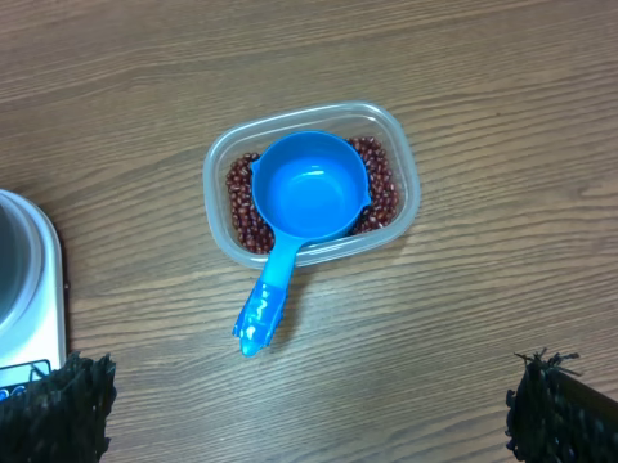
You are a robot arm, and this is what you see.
The estimated depth of the blue scoop at column 310, row 193 from the camera is 36.4cm.
As for the spot at column 358, row 54 and the spot at column 232, row 391, the farther away is the spot at column 358, row 54.
The spot at column 207, row 324 is at a depth of 36.6cm.
The range from the camera to the spot at column 26, row 73 is 43.2cm.
The spot at column 32, row 129 appears at a camera distance of 41.7cm.
